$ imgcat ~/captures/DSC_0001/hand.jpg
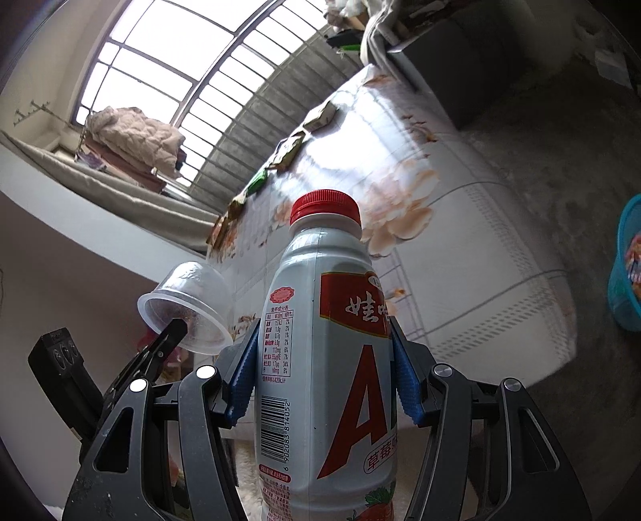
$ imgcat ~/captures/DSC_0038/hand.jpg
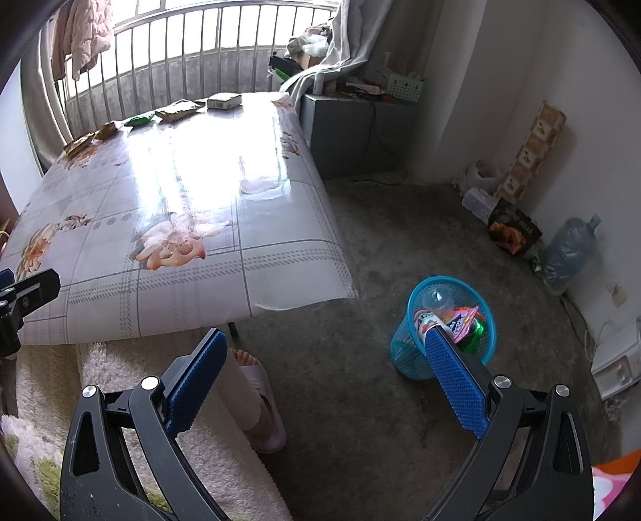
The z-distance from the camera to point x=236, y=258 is 19.7 centimeters.
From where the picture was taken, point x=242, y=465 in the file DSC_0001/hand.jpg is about 24.8 centimeters away.
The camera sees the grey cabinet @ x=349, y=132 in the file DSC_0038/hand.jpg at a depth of 94.0 centimeters.
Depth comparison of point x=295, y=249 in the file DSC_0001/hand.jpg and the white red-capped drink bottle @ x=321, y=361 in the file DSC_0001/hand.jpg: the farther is point x=295, y=249 in the file DSC_0001/hand.jpg.
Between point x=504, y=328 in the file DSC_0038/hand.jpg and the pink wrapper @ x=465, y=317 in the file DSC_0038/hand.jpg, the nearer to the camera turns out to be the pink wrapper @ x=465, y=317 in the file DSC_0038/hand.jpg.
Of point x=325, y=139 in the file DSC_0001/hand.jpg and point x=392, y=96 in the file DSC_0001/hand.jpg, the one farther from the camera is point x=325, y=139 in the file DSC_0001/hand.jpg.
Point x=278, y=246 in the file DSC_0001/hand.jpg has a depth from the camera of 35.7 centimeters.
